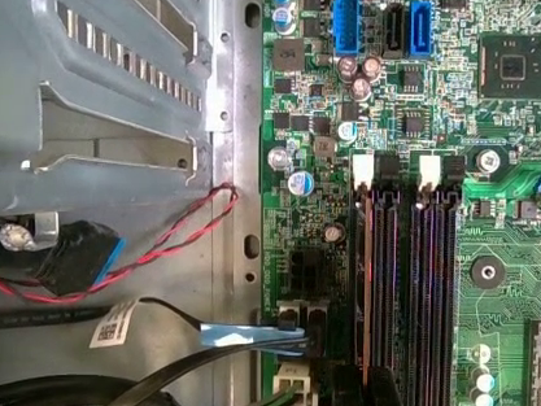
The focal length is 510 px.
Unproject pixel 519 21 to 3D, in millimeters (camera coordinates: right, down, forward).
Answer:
(85, -62, 169)

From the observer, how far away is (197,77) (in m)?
0.176

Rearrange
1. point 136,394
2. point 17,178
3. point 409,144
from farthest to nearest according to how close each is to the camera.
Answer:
point 409,144 → point 136,394 → point 17,178

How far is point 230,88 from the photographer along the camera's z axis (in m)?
0.194

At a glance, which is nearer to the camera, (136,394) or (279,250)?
(136,394)

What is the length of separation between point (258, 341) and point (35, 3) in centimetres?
10.8

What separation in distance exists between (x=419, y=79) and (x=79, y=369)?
6.58 inches

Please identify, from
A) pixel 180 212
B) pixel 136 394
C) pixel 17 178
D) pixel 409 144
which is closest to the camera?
pixel 17 178

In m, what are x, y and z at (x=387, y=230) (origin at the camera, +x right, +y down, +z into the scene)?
(0.040, 0.009, 0.171)

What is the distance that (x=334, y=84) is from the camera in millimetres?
178

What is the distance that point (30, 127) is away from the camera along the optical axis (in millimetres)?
77

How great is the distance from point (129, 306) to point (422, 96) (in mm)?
129

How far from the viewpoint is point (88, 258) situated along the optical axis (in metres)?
0.158

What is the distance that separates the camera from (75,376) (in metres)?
0.169

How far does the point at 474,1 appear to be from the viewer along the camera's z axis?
17.1 centimetres

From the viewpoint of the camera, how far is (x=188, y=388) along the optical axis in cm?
19.7

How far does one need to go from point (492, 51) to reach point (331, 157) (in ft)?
0.217

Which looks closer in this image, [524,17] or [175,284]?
[524,17]

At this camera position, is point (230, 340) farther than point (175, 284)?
No

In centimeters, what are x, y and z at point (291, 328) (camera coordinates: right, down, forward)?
(0.7, 4.0, 16.4)

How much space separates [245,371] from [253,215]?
0.193 ft

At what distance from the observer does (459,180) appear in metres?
0.157

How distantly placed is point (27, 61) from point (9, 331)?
162 millimetres
